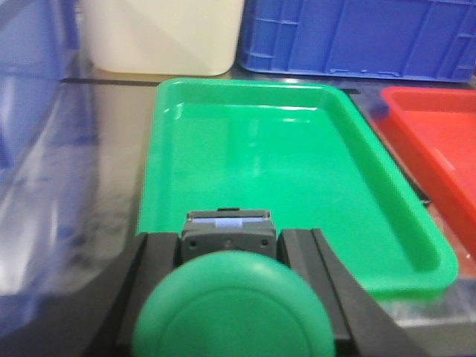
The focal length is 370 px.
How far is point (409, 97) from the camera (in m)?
0.55
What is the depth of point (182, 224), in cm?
34.2
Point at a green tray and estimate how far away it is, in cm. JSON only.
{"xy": [297, 178], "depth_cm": 41.0}
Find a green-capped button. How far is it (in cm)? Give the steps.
Pixel: (232, 309)
Opposite edges: (144, 303), (322, 303)
Size in pixels = 322 - 144 = 178 px
Actual size ≈ 3.7 cm
Distance = focal length · actual size / size in pixels = 370 · 3.7 / 178 = 7.7 cm
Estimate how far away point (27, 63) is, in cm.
40.3
